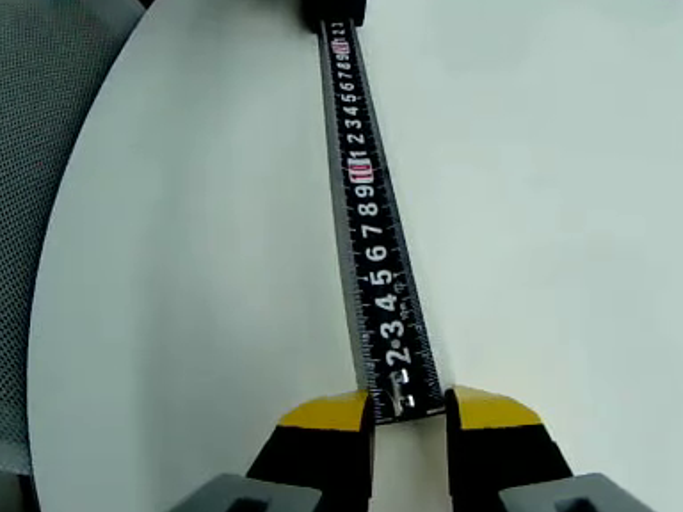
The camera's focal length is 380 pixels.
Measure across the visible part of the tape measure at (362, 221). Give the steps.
True span ≈ 2.6 cm
Endpoints: (336, 228), (398, 213)
Span in pixels = sqrt((398 - 336)^2 + (228 - 213)^2) = 64 px
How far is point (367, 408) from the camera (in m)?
0.095
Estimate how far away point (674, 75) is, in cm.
22.4
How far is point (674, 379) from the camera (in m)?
0.122
